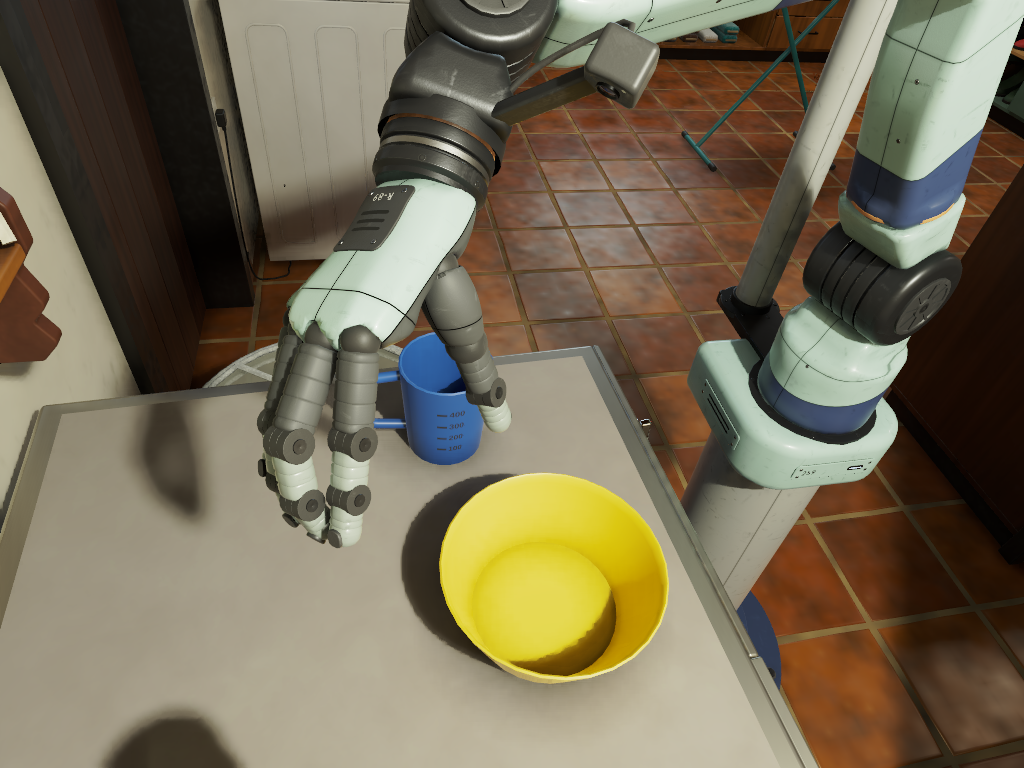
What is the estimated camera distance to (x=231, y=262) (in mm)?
2011

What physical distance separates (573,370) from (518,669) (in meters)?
0.396

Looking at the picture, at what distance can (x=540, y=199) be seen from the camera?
2787 mm

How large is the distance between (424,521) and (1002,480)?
1.694 metres

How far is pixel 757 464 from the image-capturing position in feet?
2.800

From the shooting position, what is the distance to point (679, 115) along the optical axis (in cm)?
355.5

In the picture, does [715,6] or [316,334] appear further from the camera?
[715,6]

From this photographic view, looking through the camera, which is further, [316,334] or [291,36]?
[291,36]

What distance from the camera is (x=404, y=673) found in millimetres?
522

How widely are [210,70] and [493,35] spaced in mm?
1887

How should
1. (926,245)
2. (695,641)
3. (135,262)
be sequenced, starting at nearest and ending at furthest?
(695,641), (926,245), (135,262)

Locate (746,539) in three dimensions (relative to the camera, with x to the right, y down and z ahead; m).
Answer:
(0.354, 0.235, 1.010)

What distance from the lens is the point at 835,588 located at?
158.4 cm

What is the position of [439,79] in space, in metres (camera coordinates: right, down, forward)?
(-0.034, -0.144, 0.317)

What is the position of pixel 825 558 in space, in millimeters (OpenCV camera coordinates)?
(769, 428, 1642)

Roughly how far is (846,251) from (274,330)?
68.16 inches

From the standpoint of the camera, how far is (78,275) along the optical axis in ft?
3.013

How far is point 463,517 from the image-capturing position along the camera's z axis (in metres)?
0.554

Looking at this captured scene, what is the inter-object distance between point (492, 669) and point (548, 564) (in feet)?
0.348

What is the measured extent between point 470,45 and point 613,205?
2.587 metres

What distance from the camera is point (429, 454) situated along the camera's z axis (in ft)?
2.171

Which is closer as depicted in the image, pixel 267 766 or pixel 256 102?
pixel 267 766

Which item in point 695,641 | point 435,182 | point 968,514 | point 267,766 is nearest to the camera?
point 435,182
